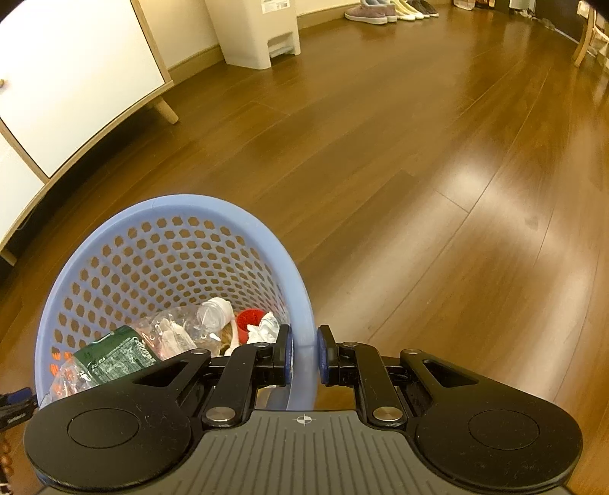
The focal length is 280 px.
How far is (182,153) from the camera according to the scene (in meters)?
0.57

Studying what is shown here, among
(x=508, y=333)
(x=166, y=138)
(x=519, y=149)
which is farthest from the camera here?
(x=166, y=138)

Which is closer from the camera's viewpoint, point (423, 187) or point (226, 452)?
point (226, 452)

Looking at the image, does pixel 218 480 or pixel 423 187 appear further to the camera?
pixel 423 187

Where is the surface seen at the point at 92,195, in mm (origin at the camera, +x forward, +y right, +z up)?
(570, -552, 183)

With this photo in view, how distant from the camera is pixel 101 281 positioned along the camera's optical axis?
0.20m

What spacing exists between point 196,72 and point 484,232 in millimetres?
1039

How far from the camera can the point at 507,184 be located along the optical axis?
0.45 meters

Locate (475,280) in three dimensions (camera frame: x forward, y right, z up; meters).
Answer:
(0.372, 0.253, -0.021)

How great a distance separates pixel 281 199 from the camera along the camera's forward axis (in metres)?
0.47

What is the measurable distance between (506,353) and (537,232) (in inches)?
9.59

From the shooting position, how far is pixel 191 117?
64.8cm

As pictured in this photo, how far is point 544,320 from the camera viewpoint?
326 millimetres

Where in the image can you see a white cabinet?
[69,76]

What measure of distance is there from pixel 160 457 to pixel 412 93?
2.590ft

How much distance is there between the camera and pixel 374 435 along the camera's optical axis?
5.2 centimetres

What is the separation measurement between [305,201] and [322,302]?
0.579ft

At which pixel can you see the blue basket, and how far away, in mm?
(301, 305), 131 mm

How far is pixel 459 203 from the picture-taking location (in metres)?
0.43
